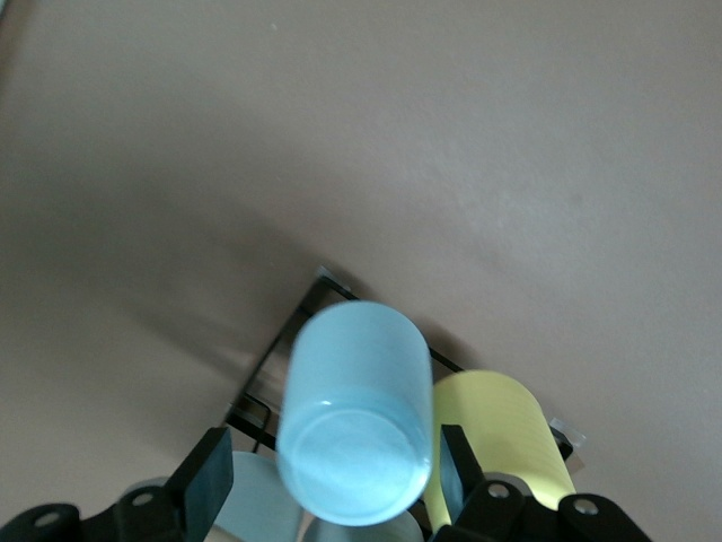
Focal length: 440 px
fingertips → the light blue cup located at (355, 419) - 1.1 cm
